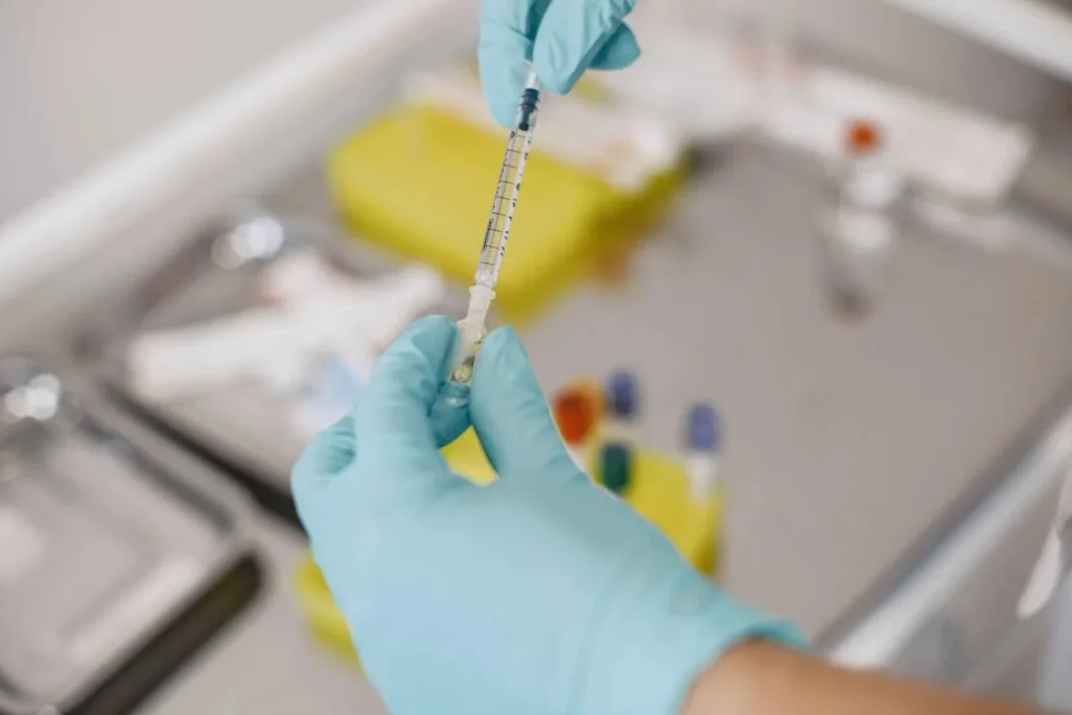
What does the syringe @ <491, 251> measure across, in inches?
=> 0.3
